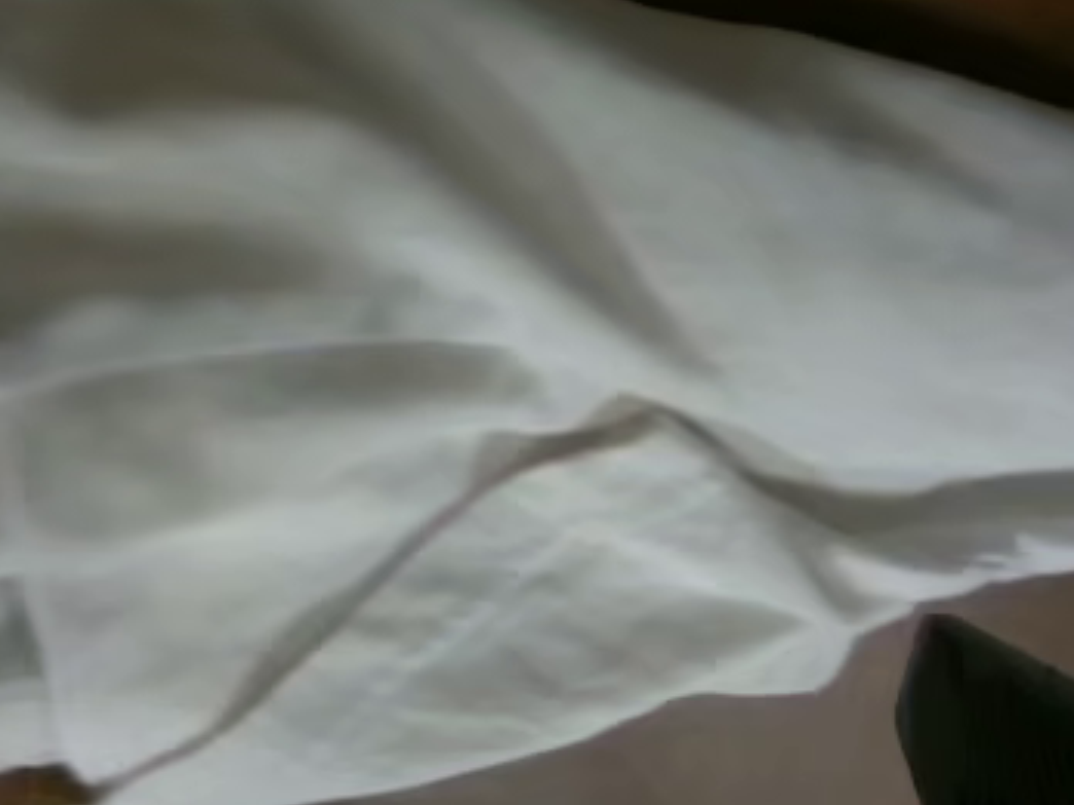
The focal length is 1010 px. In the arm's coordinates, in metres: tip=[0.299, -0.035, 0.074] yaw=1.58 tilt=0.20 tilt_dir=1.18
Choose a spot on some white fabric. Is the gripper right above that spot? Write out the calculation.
White fabric: at (396, 346)
Going straight down, the gripper lands at: (335, 312)
Gap right in the image ~ 0.010 m
Gap up in the image ~ -0.007 m
Image right, in the arm's axes = (cos(yaw), sin(yaw)) = (cos(1.58), sin(1.58)) = (-0.009, 1.000)
Image up, in the arm's axes = (-sin(yaw), cos(yaw)) = (-1.000, -0.009)
Move = gap right * image right + gap up * image up = 0.010 * (-0.009, 1.000) + (-0.007) * (-1.000, -0.009) = (0.007, 0.010) m
New position = tip + move = (0.299, -0.035) + (0.007, 0.010) = (0.306, -0.025) m
Length of the move = sqrt(0.007**2 + 0.010**2) = 0.012 m
Lined up (within 0.02 m)? 0.012 < 0.02, so yes
